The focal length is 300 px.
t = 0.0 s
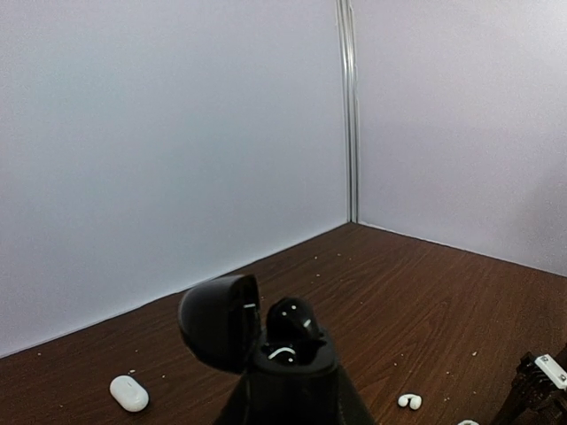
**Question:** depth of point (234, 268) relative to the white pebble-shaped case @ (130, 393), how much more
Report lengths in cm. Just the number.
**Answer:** 40.6

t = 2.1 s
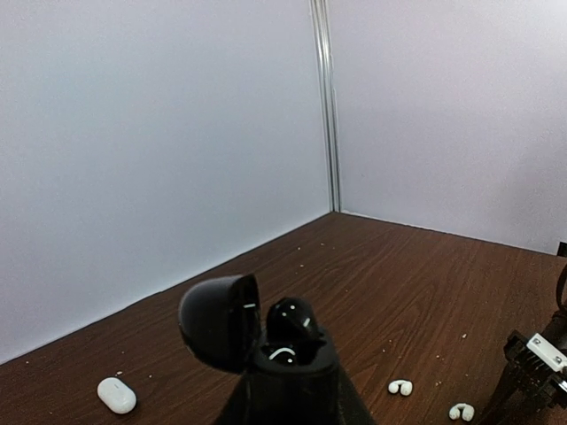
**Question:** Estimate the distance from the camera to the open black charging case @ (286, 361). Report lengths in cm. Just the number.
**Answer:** 6.0

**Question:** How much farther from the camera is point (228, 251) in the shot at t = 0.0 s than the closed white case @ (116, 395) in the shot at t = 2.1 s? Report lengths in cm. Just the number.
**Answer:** 40.2

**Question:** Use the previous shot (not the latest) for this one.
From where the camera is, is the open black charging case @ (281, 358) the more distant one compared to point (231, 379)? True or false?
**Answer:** False

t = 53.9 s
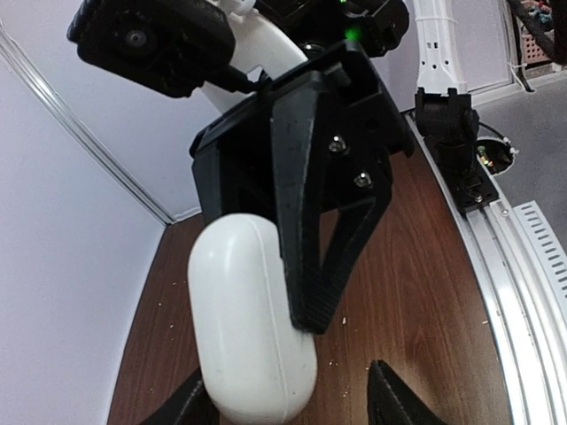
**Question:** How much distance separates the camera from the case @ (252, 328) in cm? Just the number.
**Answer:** 7.4

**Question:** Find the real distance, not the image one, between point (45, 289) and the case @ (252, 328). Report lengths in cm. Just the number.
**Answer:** 65.4

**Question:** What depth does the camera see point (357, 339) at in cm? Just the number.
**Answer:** 35.9

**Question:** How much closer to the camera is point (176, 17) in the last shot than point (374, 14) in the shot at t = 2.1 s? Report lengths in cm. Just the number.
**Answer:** 61.6

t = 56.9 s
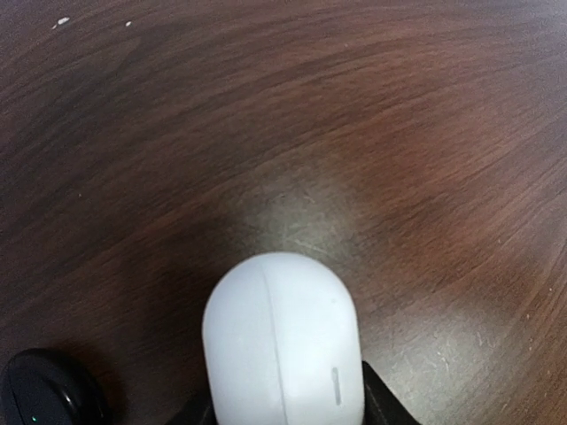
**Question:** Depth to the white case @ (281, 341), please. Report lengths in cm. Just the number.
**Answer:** 6.7

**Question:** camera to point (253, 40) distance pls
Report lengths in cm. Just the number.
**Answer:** 12.6

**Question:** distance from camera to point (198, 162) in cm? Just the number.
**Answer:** 11.1

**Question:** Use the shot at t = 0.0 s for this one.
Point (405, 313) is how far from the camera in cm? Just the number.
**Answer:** 47.4

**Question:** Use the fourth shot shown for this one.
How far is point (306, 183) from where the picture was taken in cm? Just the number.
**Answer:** 11.5

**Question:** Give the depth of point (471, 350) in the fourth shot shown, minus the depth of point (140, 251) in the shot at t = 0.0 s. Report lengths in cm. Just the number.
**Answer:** -43.6

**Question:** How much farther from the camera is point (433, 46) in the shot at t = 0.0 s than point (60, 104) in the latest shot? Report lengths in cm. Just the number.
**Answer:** 53.1

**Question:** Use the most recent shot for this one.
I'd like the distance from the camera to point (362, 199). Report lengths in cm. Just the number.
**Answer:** 11.6

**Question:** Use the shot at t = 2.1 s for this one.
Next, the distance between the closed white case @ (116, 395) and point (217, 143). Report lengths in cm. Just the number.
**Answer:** 54.1

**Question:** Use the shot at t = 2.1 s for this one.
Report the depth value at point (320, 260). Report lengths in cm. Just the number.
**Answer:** 64.1

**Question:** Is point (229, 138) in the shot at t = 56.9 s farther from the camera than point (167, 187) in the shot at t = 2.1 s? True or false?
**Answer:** False

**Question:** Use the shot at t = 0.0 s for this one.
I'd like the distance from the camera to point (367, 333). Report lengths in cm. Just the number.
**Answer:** 43.7

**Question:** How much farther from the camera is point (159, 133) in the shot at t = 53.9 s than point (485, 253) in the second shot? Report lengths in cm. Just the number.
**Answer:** 9.0

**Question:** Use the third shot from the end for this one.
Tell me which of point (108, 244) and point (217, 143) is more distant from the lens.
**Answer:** point (217, 143)

